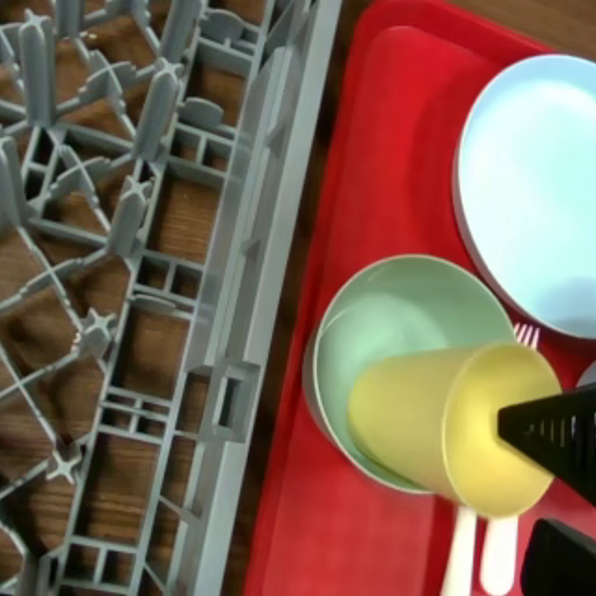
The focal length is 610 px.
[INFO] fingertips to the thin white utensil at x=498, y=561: Right: 0.151 m, down: 0.196 m, forward: 0.183 m
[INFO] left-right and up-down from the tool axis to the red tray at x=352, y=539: Right: 0.065 m, down: 0.174 m
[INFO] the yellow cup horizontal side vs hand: Right
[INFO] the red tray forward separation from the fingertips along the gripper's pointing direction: 0.179 m
